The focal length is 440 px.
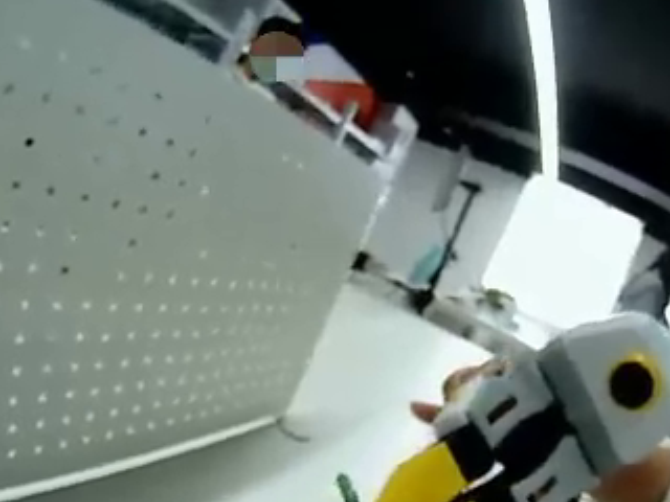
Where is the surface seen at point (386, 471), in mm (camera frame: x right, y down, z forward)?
(72, 310, 570)

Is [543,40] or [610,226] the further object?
[610,226]

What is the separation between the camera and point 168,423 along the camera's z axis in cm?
40.5

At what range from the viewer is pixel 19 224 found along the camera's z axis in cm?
22.2

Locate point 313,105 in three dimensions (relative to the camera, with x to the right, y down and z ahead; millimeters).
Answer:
(-185, -1206, 3543)

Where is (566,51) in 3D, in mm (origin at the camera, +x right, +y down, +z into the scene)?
(1689, -1552, 2768)

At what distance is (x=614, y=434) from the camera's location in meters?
0.17

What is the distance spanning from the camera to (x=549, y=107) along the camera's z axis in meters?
3.29

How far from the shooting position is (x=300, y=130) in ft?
1.33

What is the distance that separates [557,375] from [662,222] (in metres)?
5.60

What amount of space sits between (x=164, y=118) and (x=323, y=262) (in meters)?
0.30

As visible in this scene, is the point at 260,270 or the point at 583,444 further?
the point at 260,270

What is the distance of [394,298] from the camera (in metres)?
2.23

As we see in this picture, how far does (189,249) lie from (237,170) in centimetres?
7.7

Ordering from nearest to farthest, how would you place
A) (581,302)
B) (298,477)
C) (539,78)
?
(298,477)
(539,78)
(581,302)

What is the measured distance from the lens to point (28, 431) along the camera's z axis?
26.2cm

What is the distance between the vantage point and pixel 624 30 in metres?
2.18

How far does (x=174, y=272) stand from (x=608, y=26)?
307.5cm

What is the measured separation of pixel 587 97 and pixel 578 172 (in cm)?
183.9

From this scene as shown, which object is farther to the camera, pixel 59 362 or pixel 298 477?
pixel 298 477

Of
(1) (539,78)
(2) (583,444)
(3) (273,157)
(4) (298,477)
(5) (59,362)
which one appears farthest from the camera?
(1) (539,78)

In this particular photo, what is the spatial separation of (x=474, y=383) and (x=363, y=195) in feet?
1.28

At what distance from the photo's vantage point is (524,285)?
4.86 m
